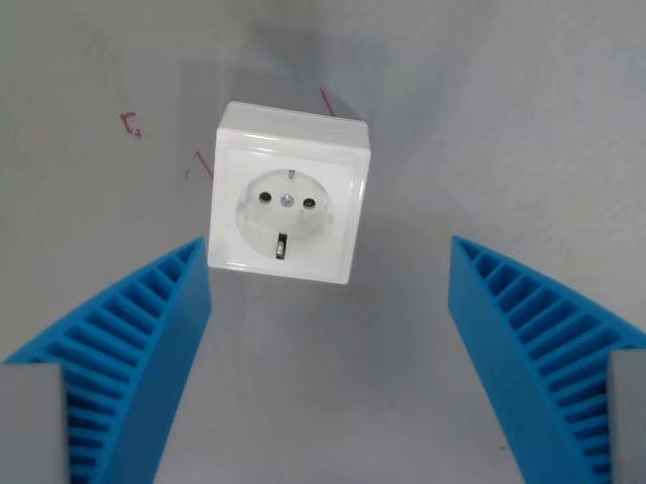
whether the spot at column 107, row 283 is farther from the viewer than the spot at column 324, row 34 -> Yes
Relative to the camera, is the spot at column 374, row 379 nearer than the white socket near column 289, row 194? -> No
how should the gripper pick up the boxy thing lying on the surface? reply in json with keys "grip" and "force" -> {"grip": "close the fingers on two opposite sides of the housing", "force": "firm but gentle, so the plastic doesn't crack or get scratched"}
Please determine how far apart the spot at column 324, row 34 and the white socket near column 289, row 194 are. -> About 2.8 in
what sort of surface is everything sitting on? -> a smooth grey surface with a few red marks
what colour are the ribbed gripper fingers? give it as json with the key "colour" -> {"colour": "blue"}
